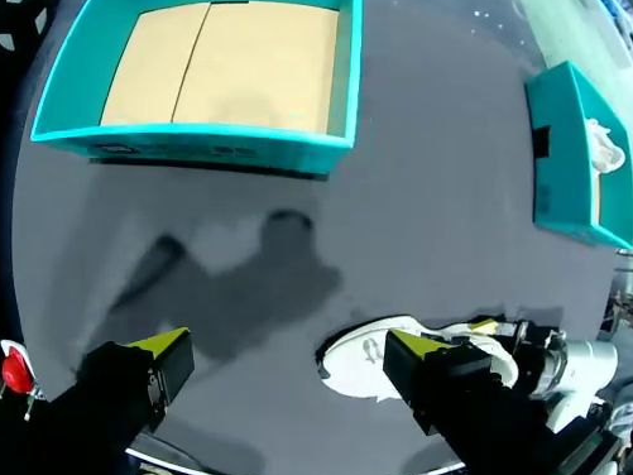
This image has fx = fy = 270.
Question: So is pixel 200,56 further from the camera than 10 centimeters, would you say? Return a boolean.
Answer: true

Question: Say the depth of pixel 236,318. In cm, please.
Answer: That's 34.0 centimeters.

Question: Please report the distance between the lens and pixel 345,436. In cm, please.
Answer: 37.7 centimeters, roughly.

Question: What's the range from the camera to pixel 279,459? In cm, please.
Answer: Roughly 37.3 centimeters.

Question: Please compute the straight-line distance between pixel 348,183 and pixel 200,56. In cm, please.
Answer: My estimate is 28.8 centimeters.

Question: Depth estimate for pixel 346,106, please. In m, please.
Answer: The depth is 0.201 meters.

